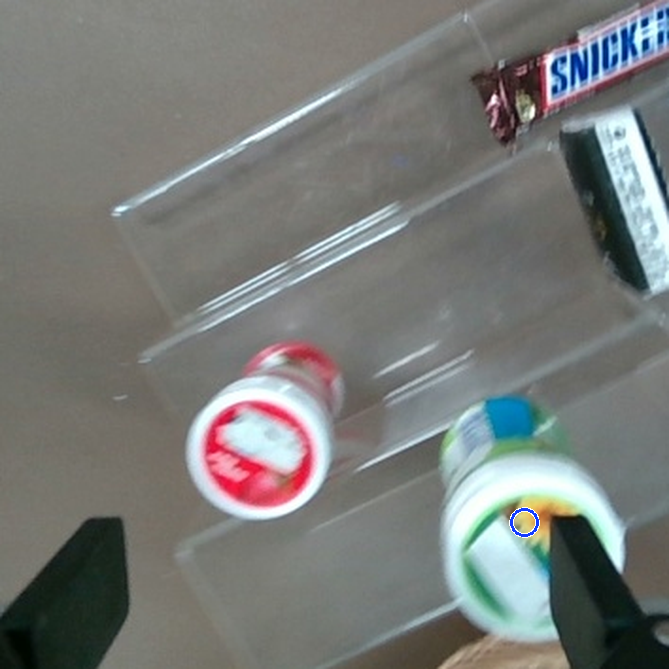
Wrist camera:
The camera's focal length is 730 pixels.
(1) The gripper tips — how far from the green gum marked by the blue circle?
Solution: Approx. 8.3 cm
